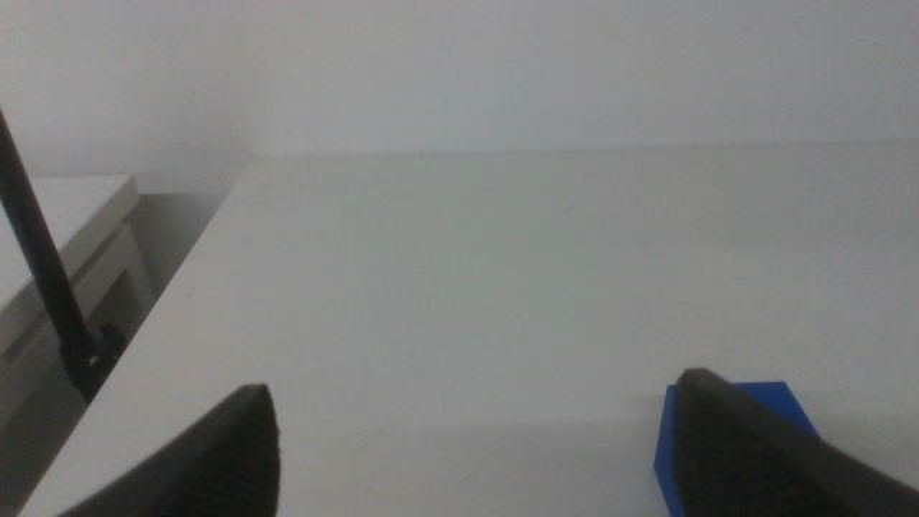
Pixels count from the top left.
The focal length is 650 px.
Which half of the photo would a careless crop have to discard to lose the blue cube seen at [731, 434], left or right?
Right

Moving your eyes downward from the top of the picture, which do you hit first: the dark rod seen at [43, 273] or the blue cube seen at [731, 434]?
The dark rod

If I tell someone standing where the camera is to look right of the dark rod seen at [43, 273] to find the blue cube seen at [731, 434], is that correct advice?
Yes

